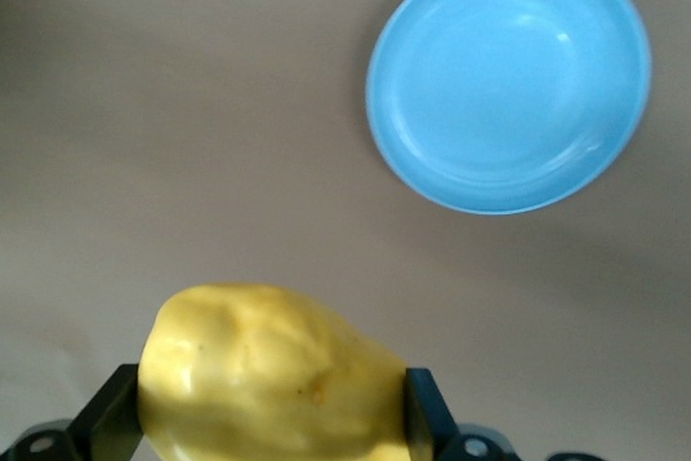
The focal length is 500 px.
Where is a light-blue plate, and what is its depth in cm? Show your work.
Pixel: (509, 71)
Edges: (368, 81), (649, 81)
Apparent size = 649 − 368 = 281 px
Physical size ≈ 20.0 cm
Distance = focal length × physical size / apparent size = 500 × 20.0 / 281 = 35.6 cm
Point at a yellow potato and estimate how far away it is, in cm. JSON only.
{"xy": [272, 406], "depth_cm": 12.6}
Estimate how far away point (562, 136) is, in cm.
38.6
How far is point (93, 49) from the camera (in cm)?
46.0
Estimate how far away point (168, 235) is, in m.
0.525
